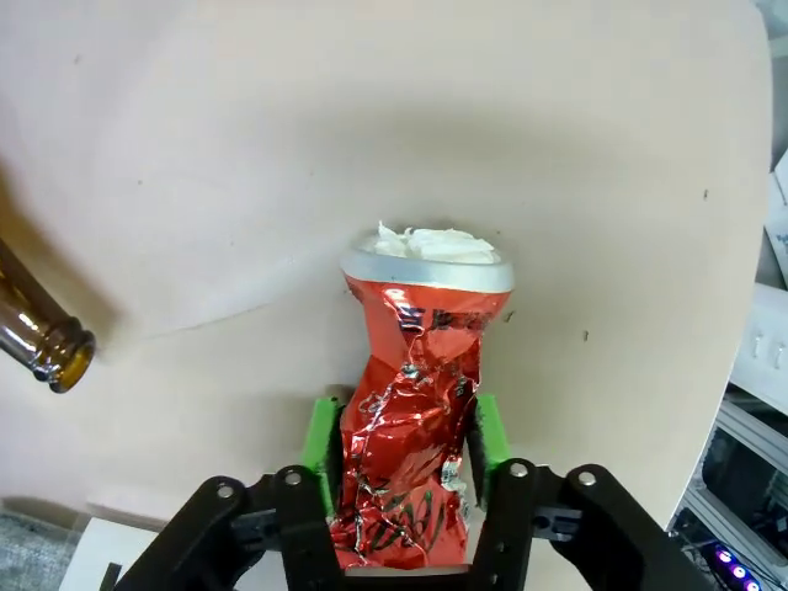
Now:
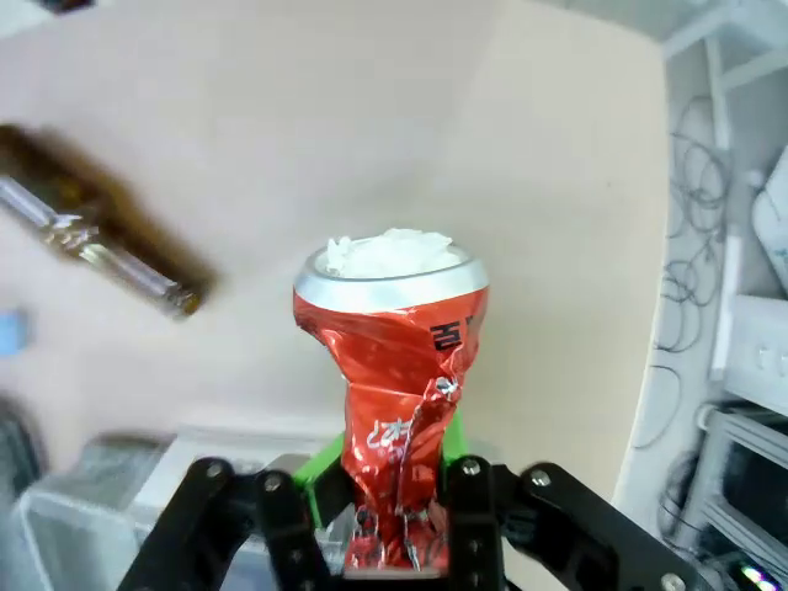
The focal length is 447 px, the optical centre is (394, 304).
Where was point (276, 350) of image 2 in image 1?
[209, 422]
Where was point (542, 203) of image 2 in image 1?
[622, 221]
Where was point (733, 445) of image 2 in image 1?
[718, 431]
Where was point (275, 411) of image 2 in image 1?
hidden
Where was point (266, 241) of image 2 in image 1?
[184, 264]
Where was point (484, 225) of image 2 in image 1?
[536, 252]
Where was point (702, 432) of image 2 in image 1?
hidden
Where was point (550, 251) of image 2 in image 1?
[624, 294]
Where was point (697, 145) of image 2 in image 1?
hidden
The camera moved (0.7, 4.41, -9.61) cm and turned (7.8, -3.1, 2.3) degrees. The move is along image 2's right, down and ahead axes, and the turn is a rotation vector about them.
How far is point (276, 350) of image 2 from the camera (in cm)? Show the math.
Match in image 1: (209, 422)
Lens distortion: too large to triangulate
Depth ≈ 25.3 cm
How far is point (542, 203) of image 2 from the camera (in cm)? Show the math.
Match in image 1: (622, 221)
Lens distortion: too large to triangulate
Depth ≈ 24.5 cm
